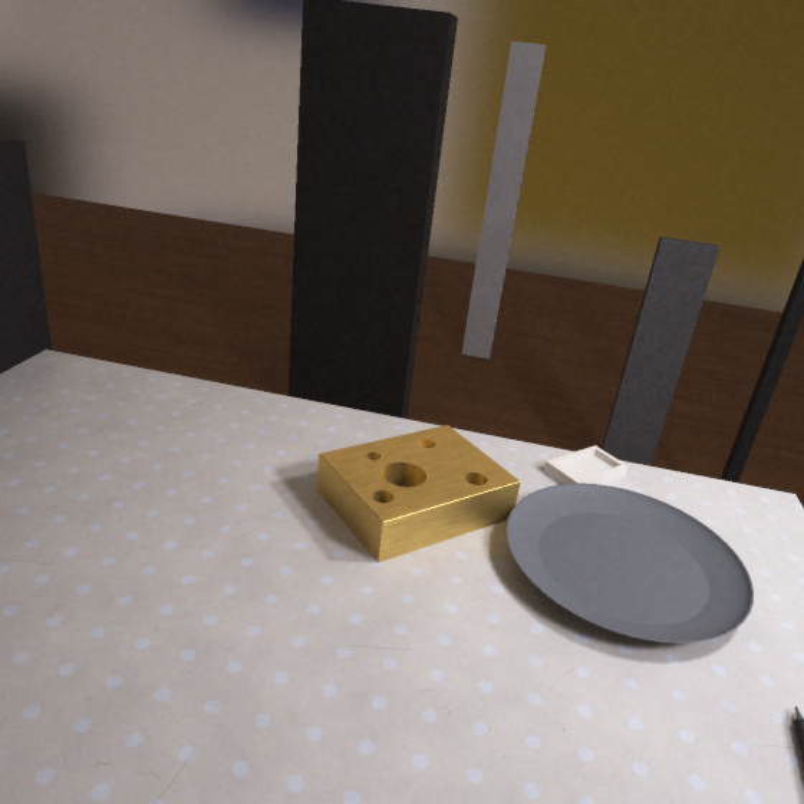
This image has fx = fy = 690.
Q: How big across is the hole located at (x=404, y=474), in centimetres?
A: about 5 cm
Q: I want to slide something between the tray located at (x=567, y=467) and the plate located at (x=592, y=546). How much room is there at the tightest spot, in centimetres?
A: about 1 cm
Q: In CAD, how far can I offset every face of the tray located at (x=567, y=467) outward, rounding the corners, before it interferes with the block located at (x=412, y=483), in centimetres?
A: about 10 cm
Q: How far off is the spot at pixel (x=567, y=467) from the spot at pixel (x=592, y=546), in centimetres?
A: about 16 cm
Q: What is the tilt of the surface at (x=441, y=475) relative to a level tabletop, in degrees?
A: about 0 deg
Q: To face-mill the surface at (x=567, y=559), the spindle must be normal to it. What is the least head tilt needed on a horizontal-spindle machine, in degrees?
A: about 90 deg
